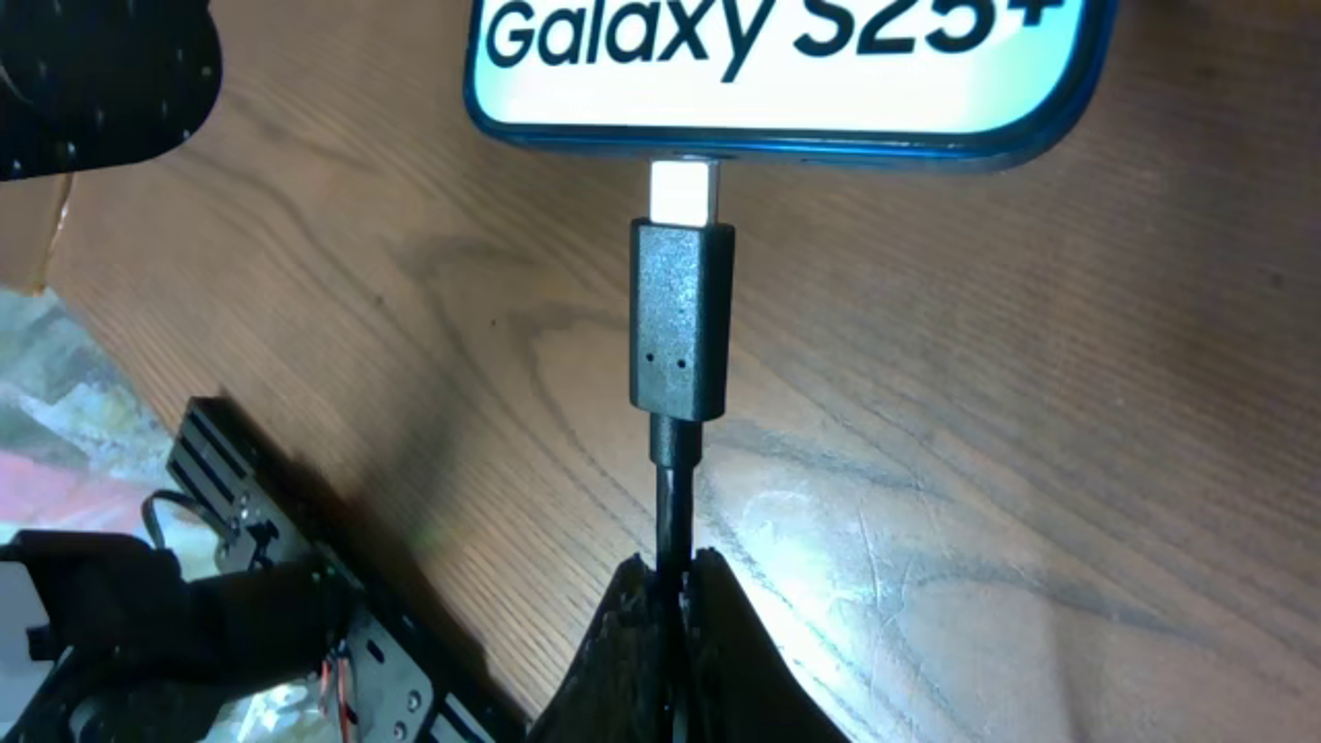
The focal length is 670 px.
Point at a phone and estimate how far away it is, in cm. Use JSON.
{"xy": [892, 83], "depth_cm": 6.2}
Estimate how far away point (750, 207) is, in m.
0.290
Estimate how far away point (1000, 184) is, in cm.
24.1
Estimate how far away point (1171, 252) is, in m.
0.215
